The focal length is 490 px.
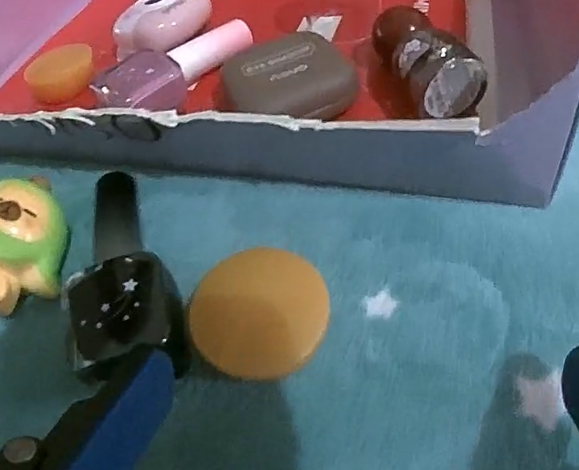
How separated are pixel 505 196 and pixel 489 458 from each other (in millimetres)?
82

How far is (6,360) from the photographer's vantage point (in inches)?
5.74

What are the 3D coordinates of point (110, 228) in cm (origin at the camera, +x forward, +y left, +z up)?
(15.2, 5.8, 0.2)

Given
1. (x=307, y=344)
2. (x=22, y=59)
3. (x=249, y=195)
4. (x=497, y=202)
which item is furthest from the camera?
(x=22, y=59)

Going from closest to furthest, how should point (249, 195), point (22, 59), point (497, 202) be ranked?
1. point (497, 202)
2. point (249, 195)
3. point (22, 59)

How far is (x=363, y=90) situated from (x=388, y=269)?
0.276 ft

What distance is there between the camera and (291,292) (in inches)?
4.96

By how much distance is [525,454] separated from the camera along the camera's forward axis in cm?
10.3

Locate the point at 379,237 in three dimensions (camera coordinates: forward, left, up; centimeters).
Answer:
(15.0, -2.8, -0.1)

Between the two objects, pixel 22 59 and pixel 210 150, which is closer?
pixel 210 150

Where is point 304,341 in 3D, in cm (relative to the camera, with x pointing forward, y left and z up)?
(11.8, -0.3, -2.6)

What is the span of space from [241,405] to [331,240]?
5.8 cm

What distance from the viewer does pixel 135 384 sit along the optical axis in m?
0.096

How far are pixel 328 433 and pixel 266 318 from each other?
0.110 feet

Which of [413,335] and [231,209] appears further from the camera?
[231,209]

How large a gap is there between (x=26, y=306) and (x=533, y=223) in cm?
17.6

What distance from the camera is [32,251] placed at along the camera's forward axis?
145 millimetres

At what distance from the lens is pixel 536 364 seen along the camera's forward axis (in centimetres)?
11.7

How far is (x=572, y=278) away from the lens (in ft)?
0.423

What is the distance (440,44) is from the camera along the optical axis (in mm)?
160

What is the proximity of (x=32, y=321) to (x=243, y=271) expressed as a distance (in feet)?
0.277

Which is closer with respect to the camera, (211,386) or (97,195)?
(211,386)

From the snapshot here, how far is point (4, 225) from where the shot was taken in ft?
0.461
